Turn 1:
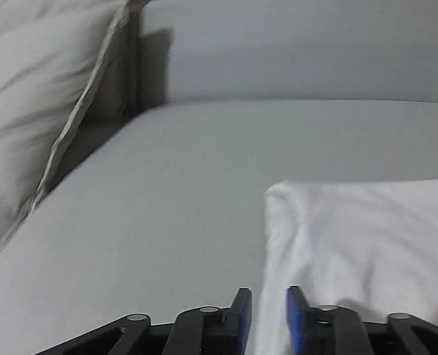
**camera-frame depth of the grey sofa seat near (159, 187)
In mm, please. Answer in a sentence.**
In this image, the depth of the grey sofa seat near (159, 187) is roughly 430mm.

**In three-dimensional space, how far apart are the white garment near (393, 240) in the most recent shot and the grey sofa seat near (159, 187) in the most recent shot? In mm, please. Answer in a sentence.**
Taking depth into account, the white garment near (393, 240) in the most recent shot and the grey sofa seat near (159, 187) in the most recent shot are 287mm apart.

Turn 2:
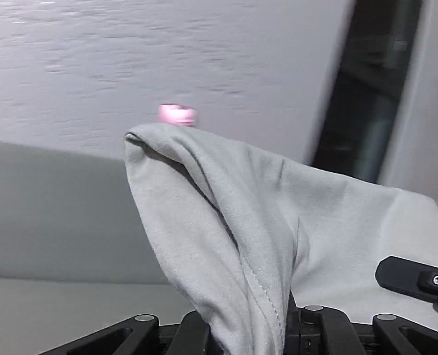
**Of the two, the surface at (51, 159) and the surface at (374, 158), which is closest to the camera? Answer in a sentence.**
For the surface at (51, 159) versus the surface at (374, 158), closer to the camera is the surface at (51, 159).

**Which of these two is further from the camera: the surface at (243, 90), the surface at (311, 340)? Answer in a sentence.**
Of the two, the surface at (243, 90) and the surface at (311, 340), the farther is the surface at (243, 90).

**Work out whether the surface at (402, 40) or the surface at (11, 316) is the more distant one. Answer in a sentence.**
Of the two, the surface at (402, 40) and the surface at (11, 316), the farther is the surface at (402, 40).

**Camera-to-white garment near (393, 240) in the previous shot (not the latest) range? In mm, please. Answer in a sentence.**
The white garment near (393, 240) in the previous shot (not the latest) sits 269mm from the camera.

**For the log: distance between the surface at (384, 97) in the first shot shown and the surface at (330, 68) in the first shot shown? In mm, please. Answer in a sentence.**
The vector from the surface at (384, 97) in the first shot shown to the surface at (330, 68) in the first shot shown has a length of 119mm.

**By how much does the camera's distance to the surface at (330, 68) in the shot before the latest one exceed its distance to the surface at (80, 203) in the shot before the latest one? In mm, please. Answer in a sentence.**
The distance from the camera to the surface at (330, 68) in the shot before the latest one exceeds that to the surface at (80, 203) in the shot before the latest one by 158mm.

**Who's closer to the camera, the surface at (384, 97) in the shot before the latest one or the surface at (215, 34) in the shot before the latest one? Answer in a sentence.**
From the camera's viewpoint, the closer of the surface at (384, 97) in the shot before the latest one and the surface at (215, 34) in the shot before the latest one is the surface at (384, 97) in the shot before the latest one.

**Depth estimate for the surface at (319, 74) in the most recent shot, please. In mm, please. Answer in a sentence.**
The distance between the lens and the surface at (319, 74) in the most recent shot is 956mm.

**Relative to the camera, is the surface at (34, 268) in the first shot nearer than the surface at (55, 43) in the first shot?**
Yep.

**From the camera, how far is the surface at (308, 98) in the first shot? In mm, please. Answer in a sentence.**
The distance from the camera to the surface at (308, 98) in the first shot is 627mm.

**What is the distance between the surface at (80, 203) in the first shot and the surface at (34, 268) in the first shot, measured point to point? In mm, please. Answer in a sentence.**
Taking depth into account, the surface at (80, 203) in the first shot and the surface at (34, 268) in the first shot are 120mm apart.

